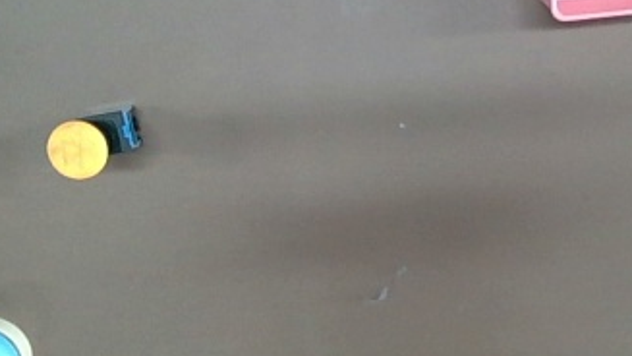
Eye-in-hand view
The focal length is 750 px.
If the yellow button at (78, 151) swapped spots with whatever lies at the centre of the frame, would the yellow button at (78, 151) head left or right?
right
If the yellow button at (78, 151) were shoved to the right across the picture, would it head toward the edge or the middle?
the middle
